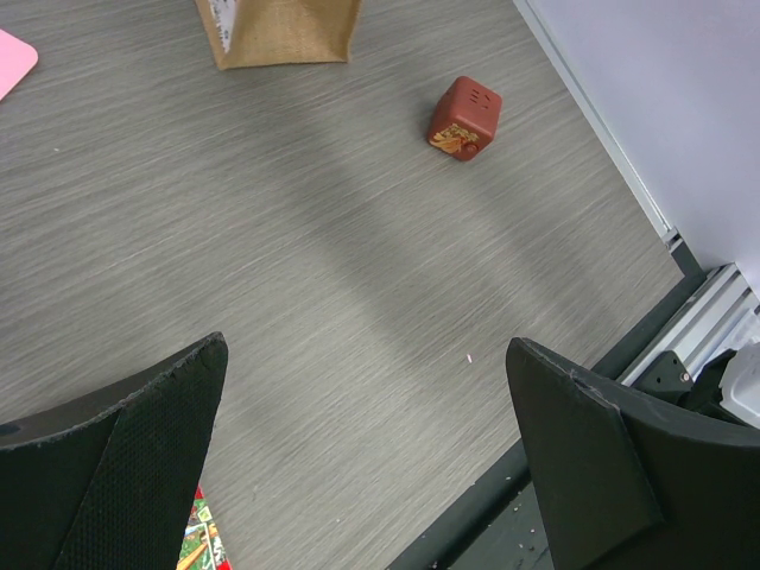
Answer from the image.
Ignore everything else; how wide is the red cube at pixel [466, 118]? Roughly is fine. 3 inches.
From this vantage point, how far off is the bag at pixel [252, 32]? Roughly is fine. 17 inches.
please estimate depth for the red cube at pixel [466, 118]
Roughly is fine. 18 inches.
